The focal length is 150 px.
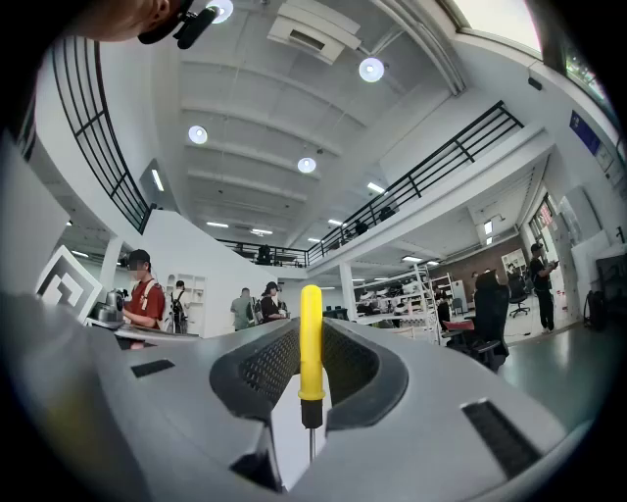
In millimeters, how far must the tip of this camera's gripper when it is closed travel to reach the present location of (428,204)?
3153

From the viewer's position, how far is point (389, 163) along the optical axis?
3432 millimetres

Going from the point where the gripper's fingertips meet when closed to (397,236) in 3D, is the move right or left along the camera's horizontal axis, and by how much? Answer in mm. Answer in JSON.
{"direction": "right", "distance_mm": 1772}

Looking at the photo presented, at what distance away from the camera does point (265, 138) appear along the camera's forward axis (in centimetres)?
384.3

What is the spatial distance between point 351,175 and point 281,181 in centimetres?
261.7

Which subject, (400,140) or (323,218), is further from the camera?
(323,218)

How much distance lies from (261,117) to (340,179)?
3172mm

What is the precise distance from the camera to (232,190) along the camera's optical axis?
5.284m

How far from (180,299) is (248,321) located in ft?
5.875

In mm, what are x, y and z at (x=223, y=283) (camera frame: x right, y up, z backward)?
(-2269, -924, -3370)

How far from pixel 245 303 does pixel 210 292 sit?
3.642ft

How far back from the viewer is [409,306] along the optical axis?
8.541 feet

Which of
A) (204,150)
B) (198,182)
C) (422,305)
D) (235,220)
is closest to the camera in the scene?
(422,305)

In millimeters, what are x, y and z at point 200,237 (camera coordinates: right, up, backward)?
(-3010, 260, -3382)

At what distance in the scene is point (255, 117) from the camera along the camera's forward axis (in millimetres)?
3123

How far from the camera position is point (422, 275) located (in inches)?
111.10

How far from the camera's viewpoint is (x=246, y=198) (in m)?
5.747

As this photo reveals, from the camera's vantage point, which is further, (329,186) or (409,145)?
(329,186)

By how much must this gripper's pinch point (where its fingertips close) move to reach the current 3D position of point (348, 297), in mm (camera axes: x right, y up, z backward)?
(967, -1316, -3758)

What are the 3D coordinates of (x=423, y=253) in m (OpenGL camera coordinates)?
(3.741, -0.201, -4.320)

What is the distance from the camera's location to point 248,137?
3.700 meters

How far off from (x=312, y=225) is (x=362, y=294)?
3.888 m

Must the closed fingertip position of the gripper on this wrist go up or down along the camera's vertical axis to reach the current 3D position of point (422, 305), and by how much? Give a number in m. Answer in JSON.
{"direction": "down", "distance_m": 1.061}

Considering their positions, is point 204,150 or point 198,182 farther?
point 198,182

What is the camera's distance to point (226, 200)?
18.552 ft

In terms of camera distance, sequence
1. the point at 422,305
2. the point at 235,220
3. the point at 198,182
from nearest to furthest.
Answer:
1. the point at 422,305
2. the point at 198,182
3. the point at 235,220

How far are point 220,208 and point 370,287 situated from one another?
22.157 ft
